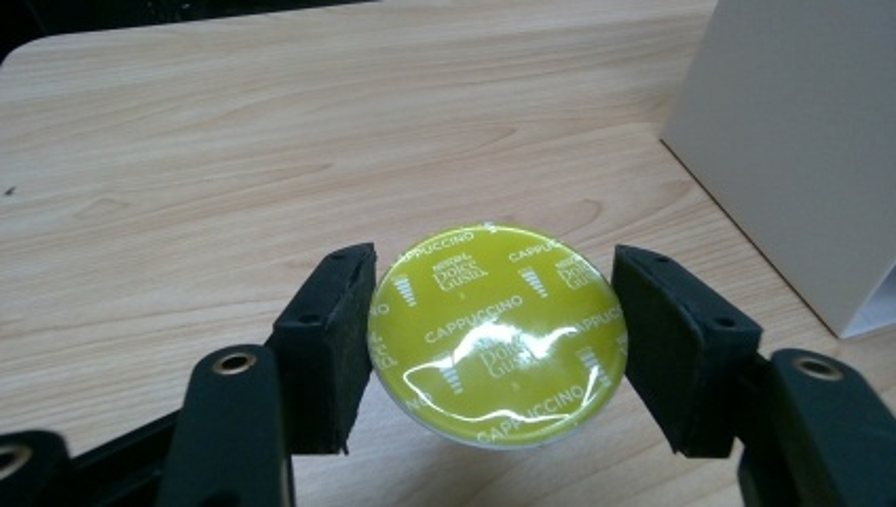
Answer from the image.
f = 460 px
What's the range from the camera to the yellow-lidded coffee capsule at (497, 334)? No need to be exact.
Relative to the camera, the yellow-lidded coffee capsule at (497, 334) sits at a depth of 9 centimeters.

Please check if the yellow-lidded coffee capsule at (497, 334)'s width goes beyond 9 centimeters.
no

